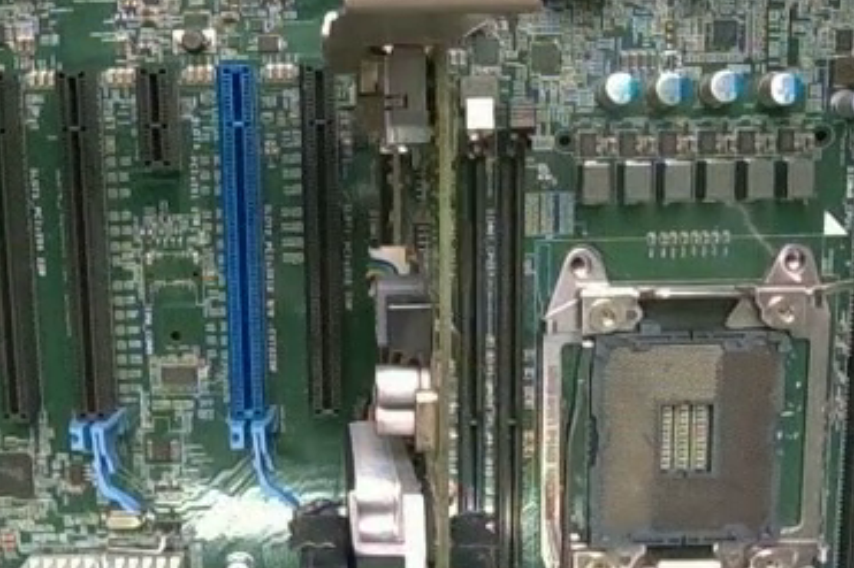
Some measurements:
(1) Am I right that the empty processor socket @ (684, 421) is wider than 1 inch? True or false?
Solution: true
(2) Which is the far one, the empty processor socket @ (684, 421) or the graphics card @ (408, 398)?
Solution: the empty processor socket
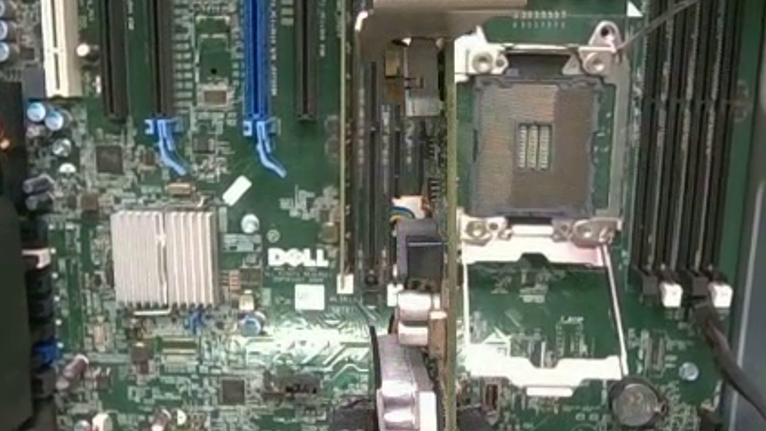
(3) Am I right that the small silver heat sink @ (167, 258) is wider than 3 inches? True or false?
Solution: false
